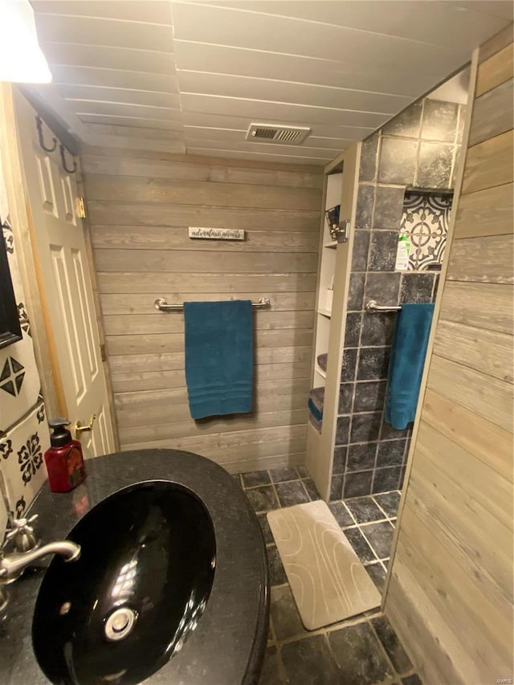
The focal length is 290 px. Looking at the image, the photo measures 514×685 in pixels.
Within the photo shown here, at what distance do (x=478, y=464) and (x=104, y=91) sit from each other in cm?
162

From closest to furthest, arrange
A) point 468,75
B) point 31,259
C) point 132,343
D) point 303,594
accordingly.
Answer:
point 31,259 < point 468,75 < point 303,594 < point 132,343

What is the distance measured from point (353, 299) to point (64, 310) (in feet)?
4.19

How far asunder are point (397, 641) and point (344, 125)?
2110 mm

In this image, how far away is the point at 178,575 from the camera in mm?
737

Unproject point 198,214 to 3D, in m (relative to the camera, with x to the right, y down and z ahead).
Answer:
(-0.31, -0.69, 1.55)

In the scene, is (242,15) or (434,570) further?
(434,570)

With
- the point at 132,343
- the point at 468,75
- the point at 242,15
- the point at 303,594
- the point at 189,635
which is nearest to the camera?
the point at 189,635

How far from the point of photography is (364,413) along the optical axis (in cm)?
167

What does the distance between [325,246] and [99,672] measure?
181cm

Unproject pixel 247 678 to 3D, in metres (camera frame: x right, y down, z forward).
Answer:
(-0.01, 0.54, 0.46)

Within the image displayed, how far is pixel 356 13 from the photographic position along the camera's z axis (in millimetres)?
662

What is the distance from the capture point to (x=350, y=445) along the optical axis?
172 cm

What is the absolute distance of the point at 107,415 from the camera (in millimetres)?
1577

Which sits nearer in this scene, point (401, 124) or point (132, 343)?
point (401, 124)

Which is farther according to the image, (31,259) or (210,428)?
(210,428)

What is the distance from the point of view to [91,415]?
4.08 ft

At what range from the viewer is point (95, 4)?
649 millimetres

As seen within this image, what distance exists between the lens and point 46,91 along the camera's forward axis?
0.94 meters

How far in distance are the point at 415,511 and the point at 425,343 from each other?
85 centimetres

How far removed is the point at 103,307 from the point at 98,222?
440 mm

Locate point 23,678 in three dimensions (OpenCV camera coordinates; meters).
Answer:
(-0.37, 0.53, 0.46)

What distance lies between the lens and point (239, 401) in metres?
1.82
